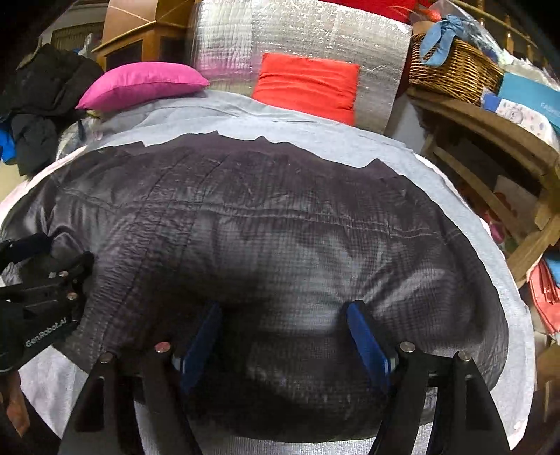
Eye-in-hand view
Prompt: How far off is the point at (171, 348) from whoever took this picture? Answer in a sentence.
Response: It's 6.6 cm away.

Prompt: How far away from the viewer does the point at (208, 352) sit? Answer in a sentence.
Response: I'd estimate 8.0 cm.

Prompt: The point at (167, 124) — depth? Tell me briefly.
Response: 44.0 cm.

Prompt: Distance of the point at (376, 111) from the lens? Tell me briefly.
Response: About 76.3 cm from the camera.

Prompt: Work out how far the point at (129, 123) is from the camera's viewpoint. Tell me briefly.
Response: Somewhere near 43.4 cm.

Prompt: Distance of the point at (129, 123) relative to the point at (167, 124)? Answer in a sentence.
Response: I get 15.7 cm.

